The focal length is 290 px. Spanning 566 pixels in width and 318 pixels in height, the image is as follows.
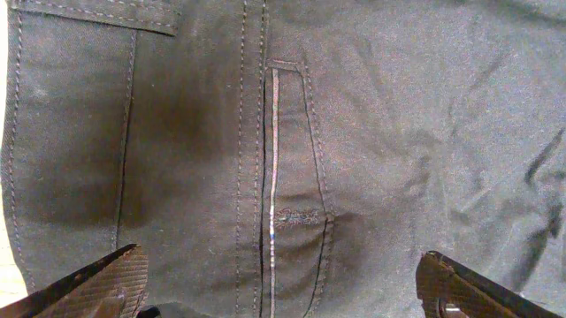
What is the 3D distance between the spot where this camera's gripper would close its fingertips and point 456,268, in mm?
51

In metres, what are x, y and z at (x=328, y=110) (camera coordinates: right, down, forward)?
(0.023, -0.026, 0.152)

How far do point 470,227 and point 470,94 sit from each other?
3.31 inches

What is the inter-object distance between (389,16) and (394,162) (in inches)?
3.09

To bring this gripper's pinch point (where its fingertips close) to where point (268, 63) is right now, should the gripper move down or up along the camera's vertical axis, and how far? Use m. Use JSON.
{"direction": "up", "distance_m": 0.081}

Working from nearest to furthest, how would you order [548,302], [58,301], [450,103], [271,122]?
[58,301], [271,122], [450,103], [548,302]

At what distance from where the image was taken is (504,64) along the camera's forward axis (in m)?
0.171

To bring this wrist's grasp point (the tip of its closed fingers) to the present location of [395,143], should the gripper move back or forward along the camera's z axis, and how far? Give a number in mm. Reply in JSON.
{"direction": "forward", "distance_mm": 67}

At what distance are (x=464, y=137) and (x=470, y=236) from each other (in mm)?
65

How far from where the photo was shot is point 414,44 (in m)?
0.157

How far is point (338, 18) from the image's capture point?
14.7 cm

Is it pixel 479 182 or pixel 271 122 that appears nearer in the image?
pixel 271 122

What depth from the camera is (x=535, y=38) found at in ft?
0.558

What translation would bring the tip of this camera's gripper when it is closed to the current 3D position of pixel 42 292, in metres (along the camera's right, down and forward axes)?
(-0.051, -0.005, -0.034)

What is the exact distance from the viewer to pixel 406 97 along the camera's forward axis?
0.161m

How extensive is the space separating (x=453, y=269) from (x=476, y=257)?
14.0 cm

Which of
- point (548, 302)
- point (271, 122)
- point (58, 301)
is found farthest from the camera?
point (548, 302)

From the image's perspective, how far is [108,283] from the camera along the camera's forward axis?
0.248 ft

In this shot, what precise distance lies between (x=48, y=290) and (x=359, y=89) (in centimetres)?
14.6

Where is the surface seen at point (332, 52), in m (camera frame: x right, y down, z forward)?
(0.025, -0.056, 0.149)

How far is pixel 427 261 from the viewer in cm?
9.0

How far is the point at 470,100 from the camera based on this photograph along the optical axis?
6.68 inches

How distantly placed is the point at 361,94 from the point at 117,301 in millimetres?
138

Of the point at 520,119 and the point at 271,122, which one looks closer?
the point at 271,122

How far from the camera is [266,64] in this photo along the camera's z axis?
141 millimetres

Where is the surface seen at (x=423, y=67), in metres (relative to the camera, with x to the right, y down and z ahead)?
(0.078, -0.052, 0.161)
